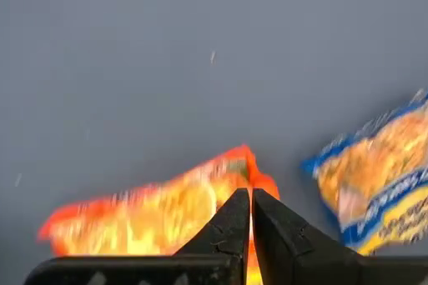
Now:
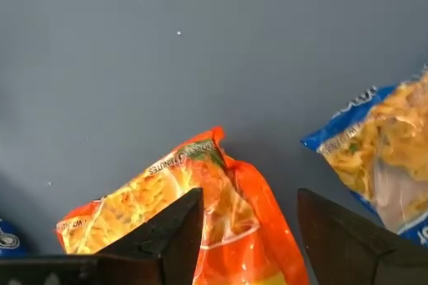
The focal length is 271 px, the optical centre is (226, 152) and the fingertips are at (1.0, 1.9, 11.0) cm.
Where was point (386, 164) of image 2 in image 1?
[349, 186]
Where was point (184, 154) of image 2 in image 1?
[222, 166]
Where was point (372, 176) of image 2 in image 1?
[339, 193]
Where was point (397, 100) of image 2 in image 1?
[361, 148]
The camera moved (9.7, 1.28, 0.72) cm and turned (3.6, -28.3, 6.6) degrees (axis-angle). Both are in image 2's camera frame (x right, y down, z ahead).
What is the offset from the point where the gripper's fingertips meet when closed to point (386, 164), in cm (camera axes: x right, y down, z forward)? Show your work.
Match in image 1: (349, 186)
Lens distortion: small
Corrected for the turn = (349, 186) rotated by (-3.6, 28.3, -6.6) degrees = (592, 193)
Shift in x = 592 - 386 = 206 px
Pixels from centre = 592 - 226 = 366 px
Depth = (focal length * move right - pixels from centre * move ahead) / shift = (271 * 9.7 - 366 * 0.72) / 206 = (2628.7 - 263.52) / 206 = 2365.18 / 206 = 11.5 cm
Right of the camera = (x - centre x) * depth / focal length = (386 - 226) * 11.5 / 271 = 6.8 cm
Down from the camera = (y - centre y) * depth / focal length = (164 - 152) * 11.5 / 271 = 0.5 cm
Offset = (right, down, depth) - fingertips = (6.8, 0.5, 11.5) - (1.0, 1.9, 11.0) = (5.8, -1.4, 0.5) cm
If I closed now, would that point be between the fingertips? no
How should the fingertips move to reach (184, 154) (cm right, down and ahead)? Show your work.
Match in image 1: (222, 166)
Lens distortion: small
Corrected for the turn = (222, 166) rotated by (-3.6, 28.3, -6.6) degrees = (370, 178)
Shift in x = 370 - 184 = 186 px
Pixels from centre = 370 - 226 = 144 px
Depth = (focal length * move right - pixels from centre * move ahead) / shift = (271 * 9.7 - 144 * 0.72) / 186 = (2628.7 - 103.68) / 186 = 2525.02 / 186 = 13.6 cm
Right of the camera = (x - centre x) * depth / focal length = (184 - 226) * 13.6 / 271 = -2.1 cm
Down from the camera = (y - centre y) * depth / focal length = (154 - 152) * 13.6 / 271 = 0.1 cm
Offset = (right, down, depth) - fingertips = (-2.1, 0.1, 13.6) - (1.0, 1.9, 11.0) = (-3.1, -1.8, 2.6) cm
If I closed now, would that point be between the fingertips? no
